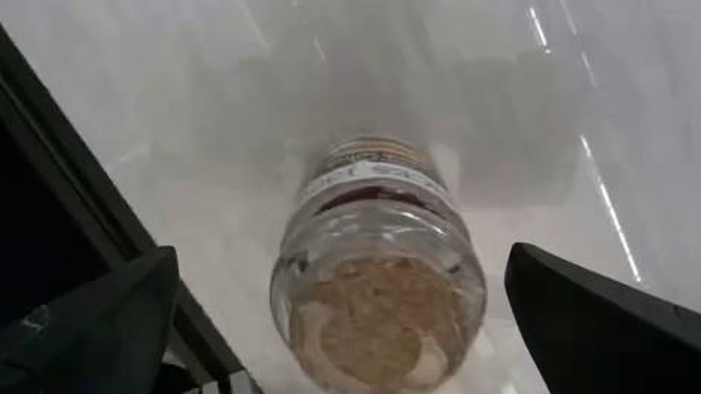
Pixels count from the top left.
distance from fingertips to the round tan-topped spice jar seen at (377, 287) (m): 0.030
